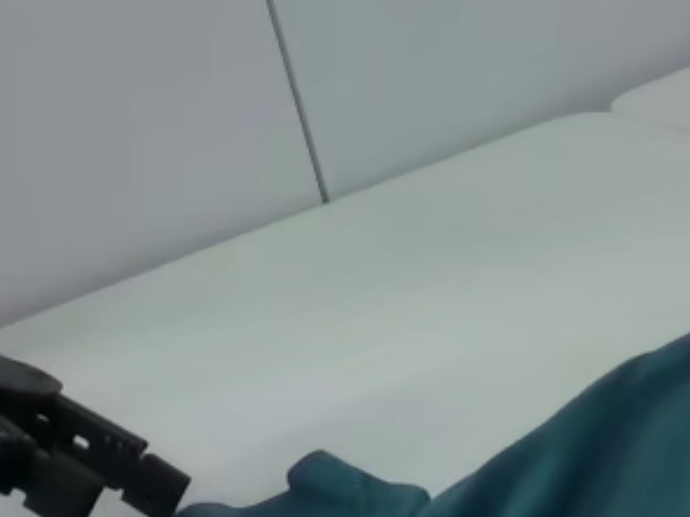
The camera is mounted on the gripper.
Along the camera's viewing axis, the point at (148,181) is 82.5 centimeters out.
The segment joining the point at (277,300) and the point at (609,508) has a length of 31.0 centimeters.
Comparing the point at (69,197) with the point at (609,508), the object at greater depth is the point at (69,197).
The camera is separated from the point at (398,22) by 85.0 centimeters.
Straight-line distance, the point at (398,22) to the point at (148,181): 17.8 centimeters.
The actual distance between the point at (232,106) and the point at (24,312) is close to 17.0 centimeters.
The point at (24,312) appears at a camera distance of 81.9 centimeters.
